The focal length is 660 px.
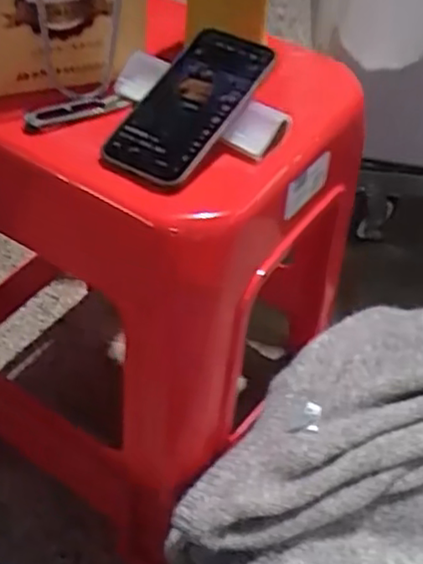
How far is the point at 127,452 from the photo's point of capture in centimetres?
66.8

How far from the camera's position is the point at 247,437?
685mm

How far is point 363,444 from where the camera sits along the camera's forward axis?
0.65 meters

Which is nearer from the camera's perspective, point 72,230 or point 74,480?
point 72,230

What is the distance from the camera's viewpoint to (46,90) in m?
0.58

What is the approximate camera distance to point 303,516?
0.63 m

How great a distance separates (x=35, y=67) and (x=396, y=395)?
454mm

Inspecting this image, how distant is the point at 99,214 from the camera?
52.3cm

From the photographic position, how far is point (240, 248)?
0.53 metres

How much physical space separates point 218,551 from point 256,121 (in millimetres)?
396

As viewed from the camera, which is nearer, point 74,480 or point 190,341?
point 190,341

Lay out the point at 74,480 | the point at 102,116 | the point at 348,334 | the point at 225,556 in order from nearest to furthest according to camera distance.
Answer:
1. the point at 102,116
2. the point at 225,556
3. the point at 74,480
4. the point at 348,334

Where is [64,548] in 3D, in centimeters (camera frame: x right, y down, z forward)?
(-18.7, 33.9, 79.4)

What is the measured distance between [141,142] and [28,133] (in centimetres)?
9.6

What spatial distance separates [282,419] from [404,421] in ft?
0.39

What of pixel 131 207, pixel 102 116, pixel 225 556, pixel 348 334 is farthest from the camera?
pixel 348 334

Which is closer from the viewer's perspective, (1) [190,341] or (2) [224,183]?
(2) [224,183]

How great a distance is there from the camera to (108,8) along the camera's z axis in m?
0.55

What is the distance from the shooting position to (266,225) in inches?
21.40

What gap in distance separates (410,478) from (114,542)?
1.215 ft

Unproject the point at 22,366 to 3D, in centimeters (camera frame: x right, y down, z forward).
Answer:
(-28.4, 12.6, 96.9)

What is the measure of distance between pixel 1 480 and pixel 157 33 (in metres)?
0.56

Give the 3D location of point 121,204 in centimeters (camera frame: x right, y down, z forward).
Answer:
(-6.8, -5.6, 50.7)
